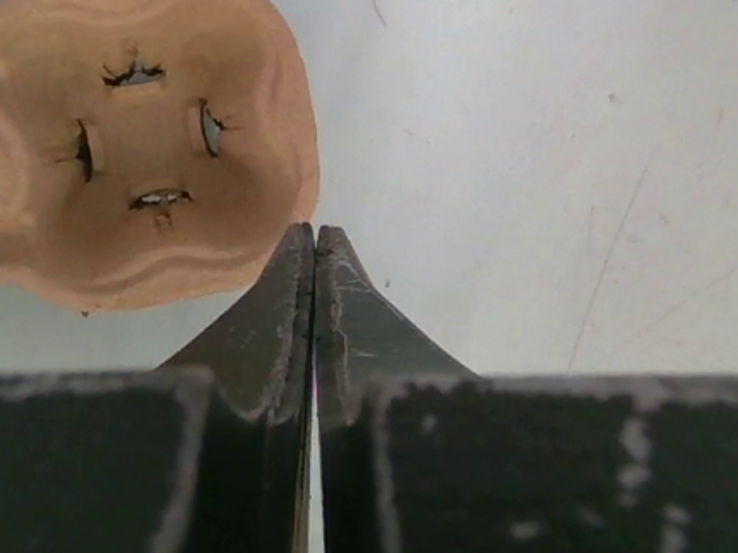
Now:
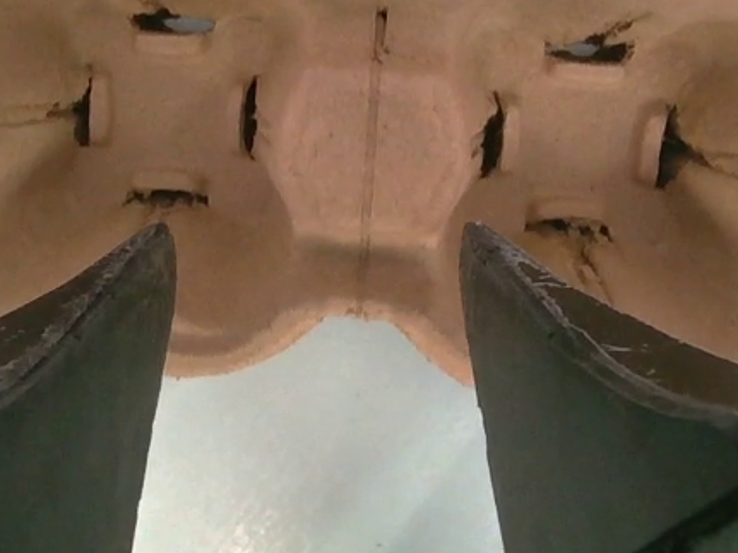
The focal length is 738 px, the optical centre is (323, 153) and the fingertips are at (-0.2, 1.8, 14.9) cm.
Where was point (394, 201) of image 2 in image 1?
out of view
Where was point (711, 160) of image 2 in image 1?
[224, 123]
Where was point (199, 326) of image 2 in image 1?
out of view
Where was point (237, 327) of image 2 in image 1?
out of view
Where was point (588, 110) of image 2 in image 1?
[147, 115]
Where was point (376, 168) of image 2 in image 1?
out of view
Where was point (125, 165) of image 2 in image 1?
out of view
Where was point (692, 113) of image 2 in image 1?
[212, 99]
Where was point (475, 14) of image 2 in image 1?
[21, 65]
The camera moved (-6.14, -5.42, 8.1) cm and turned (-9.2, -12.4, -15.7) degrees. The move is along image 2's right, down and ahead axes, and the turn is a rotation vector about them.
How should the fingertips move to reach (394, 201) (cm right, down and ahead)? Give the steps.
In image 1: out of view, so can't triangulate
Depth by eye ≈ 15.0 cm
Right of the camera = (x - centre x) · depth / focal length = (394 - 323) · 15.0 / 738 = 1.4 cm
Down from the camera = (y - centre y) · depth / focal length = (201 - 153) · 15.0 / 738 = 1.0 cm
Offset = (right, down, depth) - fingertips = (1.4, 1.0, 15.0) - (-0.2, 1.8, 14.9) = (1.6, -0.8, 0.1) cm
Would closing now pinch that exact spot? maybe
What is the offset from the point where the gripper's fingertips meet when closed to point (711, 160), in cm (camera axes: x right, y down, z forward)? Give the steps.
In image 1: (224, 123)
Lens distortion: small
Corrected for the turn = (224, 123) rotated by (9.2, 12.4, 15.7) degrees = (411, 0)
Parallax in x = 411 - 711 = -300 px
Pixels from centre = 411 - 323 = 88 px
Depth = (focal length · move right - pixels from centre · move ahead) / parallax = (738 · (-6.14) - 88 · 8.1) / (-300) = (-4531.32 - 712.8) / (-300) = -5244.12 / (-300) = 17.5 cm
Right of the camera = (x - centre x) · depth / focal length = (711 - 323) · 17.5 / 738 = 9.2 cm
Down from the camera = (y - centre y) · depth / focal length = (160 - 153) · 17.5 / 738 = 0.2 cm
Offset = (right, down, depth) - fingertips = (9.2, 0.2, 17.5) - (-0.2, 1.8, 14.9) = (9.4, -1.6, 2.6) cm
Would closing now pinch that exact spot? no
